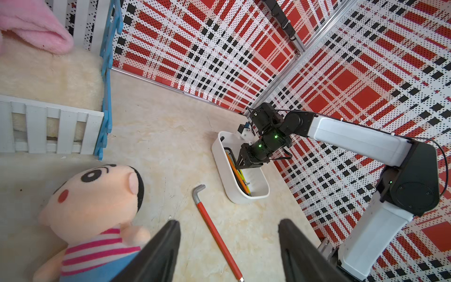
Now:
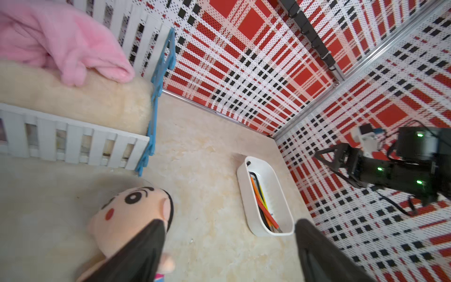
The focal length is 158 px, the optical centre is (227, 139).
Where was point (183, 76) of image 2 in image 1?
[140, 52]
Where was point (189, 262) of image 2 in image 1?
hidden
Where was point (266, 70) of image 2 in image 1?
[230, 42]
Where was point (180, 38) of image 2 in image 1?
[129, 6]
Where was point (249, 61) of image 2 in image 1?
[211, 33]
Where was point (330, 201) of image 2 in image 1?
[300, 165]
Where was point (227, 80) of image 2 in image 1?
[190, 55]
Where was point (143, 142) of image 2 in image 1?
[96, 118]
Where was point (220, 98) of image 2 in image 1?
[186, 76]
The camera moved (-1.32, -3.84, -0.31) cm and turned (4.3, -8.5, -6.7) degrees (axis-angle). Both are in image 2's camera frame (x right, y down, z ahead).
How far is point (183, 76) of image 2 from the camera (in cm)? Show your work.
In image 1: (140, 52)
Lens distortion: small, but non-square pixels can throw off triangulation
Estimated depth ≈ 60.2 cm
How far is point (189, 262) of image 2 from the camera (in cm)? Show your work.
In image 1: hidden, so can't triangulate
Estimated depth ≈ 31.6 cm
